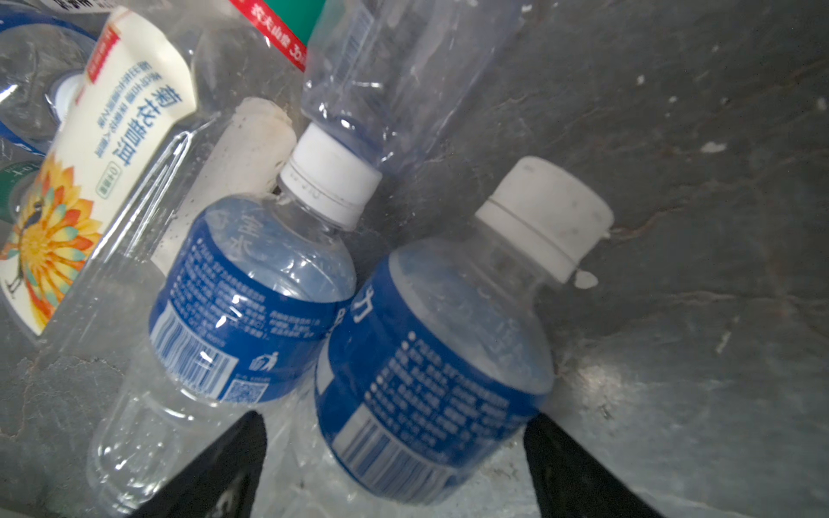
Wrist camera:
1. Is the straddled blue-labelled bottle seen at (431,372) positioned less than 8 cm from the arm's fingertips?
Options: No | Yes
Yes
